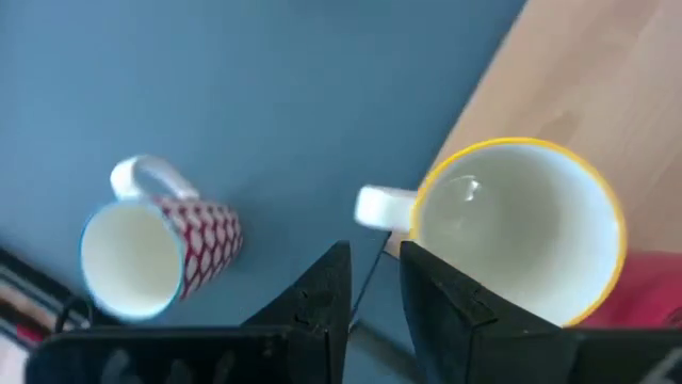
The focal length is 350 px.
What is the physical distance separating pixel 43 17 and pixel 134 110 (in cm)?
14.7

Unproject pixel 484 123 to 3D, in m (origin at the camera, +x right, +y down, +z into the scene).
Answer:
(0.098, -0.050, 0.241)

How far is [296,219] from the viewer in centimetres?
32.1

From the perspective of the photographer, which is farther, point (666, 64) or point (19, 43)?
point (19, 43)

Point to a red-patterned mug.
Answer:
[160, 240]

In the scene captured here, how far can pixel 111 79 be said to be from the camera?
351 millimetres

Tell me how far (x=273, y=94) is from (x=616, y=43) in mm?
261

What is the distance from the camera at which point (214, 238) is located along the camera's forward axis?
0.26 m

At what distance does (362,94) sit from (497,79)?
0.11 metres

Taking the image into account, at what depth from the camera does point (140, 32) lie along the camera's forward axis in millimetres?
341

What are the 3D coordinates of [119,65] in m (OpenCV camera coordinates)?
(-0.229, -0.132, 0.349)

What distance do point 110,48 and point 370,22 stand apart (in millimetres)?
267

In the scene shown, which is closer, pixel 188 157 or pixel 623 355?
pixel 623 355

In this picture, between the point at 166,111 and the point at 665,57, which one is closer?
the point at 665,57

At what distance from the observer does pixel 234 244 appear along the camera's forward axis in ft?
0.98

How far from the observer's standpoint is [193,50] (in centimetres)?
33.1

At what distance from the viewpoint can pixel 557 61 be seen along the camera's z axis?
229 mm

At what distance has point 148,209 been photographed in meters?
0.22
